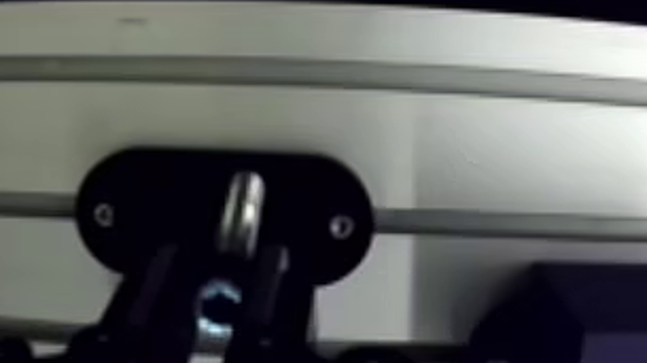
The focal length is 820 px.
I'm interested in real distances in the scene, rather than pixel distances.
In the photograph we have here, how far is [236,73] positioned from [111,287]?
0.091 m

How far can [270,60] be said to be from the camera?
27.9 cm

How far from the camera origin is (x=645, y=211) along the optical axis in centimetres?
27.9

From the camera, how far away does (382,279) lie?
288 millimetres

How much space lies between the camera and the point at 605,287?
0.254 m

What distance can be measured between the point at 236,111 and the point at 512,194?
0.100m

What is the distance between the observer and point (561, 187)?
0.279 meters

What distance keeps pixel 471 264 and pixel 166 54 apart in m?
0.130

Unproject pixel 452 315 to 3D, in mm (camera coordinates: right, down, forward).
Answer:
(47, 48, 290)

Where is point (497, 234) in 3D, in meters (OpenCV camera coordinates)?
(0.062, 0.019, 0.286)

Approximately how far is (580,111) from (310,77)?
9.4cm

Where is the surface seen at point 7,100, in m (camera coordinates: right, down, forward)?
(-0.116, -0.030, 0.281)

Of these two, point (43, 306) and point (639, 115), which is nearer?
point (639, 115)

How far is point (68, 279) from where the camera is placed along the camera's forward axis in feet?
0.961

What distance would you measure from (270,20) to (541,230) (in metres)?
0.122

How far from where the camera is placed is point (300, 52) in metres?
0.274

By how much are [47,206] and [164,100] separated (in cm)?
6.3

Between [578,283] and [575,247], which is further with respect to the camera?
[575,247]

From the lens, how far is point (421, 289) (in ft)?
0.947

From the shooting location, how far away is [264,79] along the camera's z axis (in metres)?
0.280

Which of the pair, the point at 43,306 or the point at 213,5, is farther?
the point at 43,306
